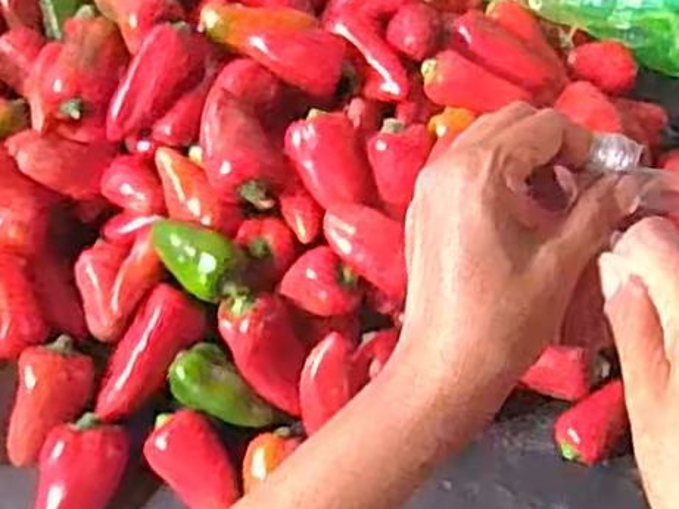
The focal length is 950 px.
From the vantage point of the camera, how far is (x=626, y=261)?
35.9 cm

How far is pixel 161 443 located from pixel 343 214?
0.190 meters

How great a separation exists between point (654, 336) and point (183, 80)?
457mm

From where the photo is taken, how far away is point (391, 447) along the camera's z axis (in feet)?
1.143

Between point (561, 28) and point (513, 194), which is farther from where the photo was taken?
point (561, 28)

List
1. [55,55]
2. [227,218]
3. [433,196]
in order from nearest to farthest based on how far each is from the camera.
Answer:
[433,196] < [227,218] < [55,55]

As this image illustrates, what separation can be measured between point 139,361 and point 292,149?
0.178m

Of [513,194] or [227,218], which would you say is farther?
[227,218]

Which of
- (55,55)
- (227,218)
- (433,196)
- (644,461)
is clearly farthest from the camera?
(55,55)

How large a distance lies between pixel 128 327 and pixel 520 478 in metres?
0.290

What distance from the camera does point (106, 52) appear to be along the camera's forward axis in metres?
0.735

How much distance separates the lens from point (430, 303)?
1.190 ft

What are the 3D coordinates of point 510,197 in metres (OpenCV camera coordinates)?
(0.065, -0.021, 0.358)

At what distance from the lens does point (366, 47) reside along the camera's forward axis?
0.698m

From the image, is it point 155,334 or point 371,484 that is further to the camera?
point 155,334

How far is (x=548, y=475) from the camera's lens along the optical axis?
0.639 metres

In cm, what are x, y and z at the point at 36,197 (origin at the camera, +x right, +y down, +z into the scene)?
(-21.3, -4.2, 70.4)

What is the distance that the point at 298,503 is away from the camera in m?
0.346

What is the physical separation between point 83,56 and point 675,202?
46.8 cm

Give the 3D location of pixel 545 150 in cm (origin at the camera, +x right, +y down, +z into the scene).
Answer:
(8.2, -4.1, 37.3)

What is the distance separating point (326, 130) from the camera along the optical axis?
64.4 centimetres

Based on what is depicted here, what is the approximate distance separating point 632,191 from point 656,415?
104 mm

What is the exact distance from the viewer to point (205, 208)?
0.669 metres
